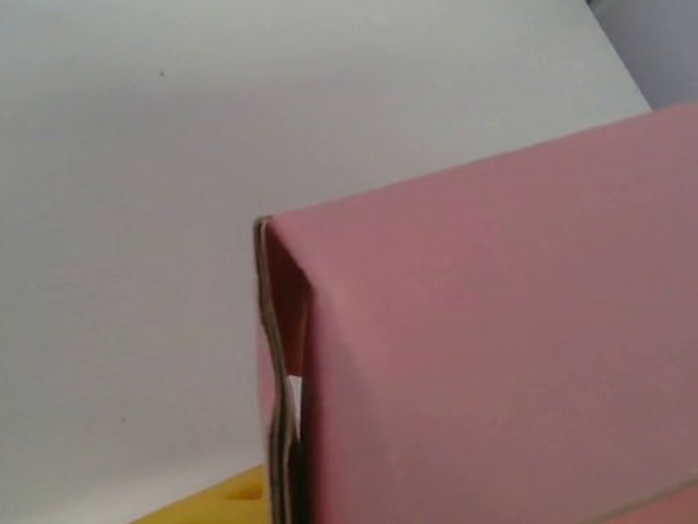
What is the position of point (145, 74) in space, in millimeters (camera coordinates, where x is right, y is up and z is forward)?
(-93, 85, 256)

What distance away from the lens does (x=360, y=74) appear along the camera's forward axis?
34.8cm

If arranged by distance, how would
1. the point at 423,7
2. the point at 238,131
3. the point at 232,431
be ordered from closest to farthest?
1. the point at 232,431
2. the point at 238,131
3. the point at 423,7

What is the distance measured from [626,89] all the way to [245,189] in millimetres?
478

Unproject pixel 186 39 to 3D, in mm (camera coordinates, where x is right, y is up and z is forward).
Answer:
(-81, 110, 280)

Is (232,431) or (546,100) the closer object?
(232,431)

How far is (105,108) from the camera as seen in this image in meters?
0.236

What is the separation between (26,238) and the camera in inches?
7.59

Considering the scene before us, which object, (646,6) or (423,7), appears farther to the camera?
(646,6)

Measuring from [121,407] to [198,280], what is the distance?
0.193 feet

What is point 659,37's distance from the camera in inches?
25.54

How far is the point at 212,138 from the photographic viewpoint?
0.857 ft

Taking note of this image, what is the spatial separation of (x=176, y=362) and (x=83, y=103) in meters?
0.116

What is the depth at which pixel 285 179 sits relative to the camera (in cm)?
27.5

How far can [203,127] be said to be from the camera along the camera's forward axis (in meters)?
0.262

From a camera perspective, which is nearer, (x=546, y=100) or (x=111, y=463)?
(x=111, y=463)

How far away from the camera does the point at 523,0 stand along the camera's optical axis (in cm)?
53.9

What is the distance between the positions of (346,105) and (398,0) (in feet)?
0.442

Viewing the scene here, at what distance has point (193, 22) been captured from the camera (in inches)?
11.34

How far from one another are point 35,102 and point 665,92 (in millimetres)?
647

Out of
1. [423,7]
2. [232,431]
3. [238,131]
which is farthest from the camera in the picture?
[423,7]

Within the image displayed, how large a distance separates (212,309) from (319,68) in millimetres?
172

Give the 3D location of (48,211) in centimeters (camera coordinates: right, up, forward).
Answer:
(-11.0, 1.9, 20.2)
